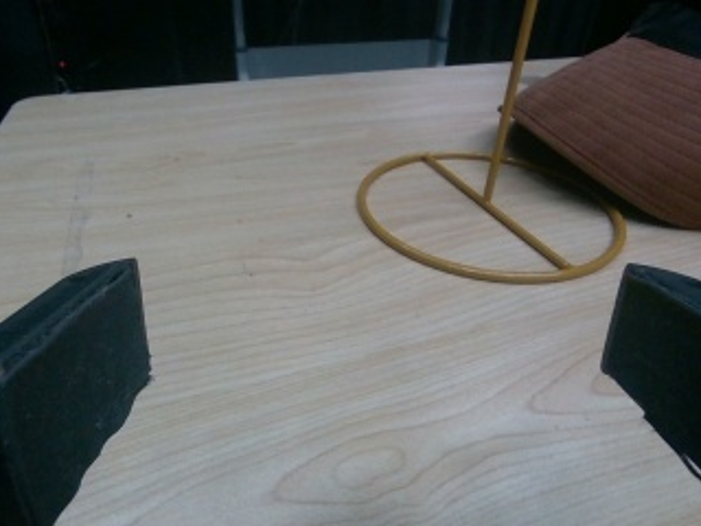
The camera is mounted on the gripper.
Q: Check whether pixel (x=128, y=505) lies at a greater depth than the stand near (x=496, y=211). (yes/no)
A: no
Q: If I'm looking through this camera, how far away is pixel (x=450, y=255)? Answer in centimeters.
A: 26.1 cm
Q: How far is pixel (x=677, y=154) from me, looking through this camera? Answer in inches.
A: 11.2 in
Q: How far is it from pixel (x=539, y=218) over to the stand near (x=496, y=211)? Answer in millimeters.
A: 27 mm
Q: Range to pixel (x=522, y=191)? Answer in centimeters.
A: 32.9 cm
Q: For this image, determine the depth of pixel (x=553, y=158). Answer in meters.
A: 0.374 m
